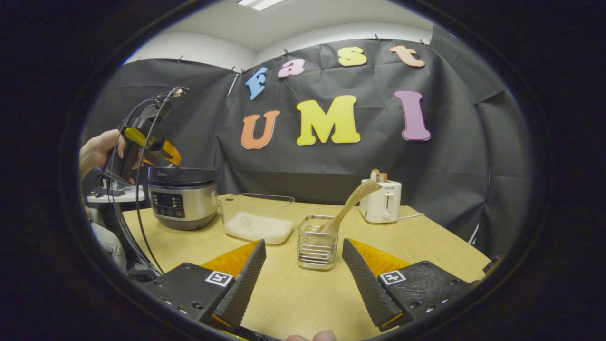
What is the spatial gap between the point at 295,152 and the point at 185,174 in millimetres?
614

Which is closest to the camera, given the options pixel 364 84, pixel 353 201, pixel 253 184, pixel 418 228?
pixel 353 201

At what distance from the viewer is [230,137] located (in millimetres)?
1130

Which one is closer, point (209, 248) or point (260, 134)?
point (209, 248)

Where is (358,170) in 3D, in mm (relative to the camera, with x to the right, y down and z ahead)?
(267, -8, 725)

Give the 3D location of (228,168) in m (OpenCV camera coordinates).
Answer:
(-0.586, -0.034, 1.135)

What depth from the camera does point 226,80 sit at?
117.8cm

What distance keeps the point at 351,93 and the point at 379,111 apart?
0.20 meters

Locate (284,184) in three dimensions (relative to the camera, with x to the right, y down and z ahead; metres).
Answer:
(-0.108, 0.089, 0.908)

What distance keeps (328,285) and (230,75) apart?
73.71 inches

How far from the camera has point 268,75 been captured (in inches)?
43.59

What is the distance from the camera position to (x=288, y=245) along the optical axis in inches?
13.83

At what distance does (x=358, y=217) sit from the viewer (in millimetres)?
577

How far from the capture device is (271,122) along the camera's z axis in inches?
39.24

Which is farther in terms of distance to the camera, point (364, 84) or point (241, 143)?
point (241, 143)

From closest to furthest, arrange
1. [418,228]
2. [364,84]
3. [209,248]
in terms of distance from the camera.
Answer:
[209,248], [418,228], [364,84]

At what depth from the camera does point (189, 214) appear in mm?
368

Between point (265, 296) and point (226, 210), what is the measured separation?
268mm

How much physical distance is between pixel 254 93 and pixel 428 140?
1.30 meters

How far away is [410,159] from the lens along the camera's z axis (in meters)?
0.62

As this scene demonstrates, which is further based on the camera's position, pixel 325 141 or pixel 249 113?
pixel 249 113

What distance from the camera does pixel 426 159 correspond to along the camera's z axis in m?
0.58

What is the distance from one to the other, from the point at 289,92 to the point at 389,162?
0.81 metres
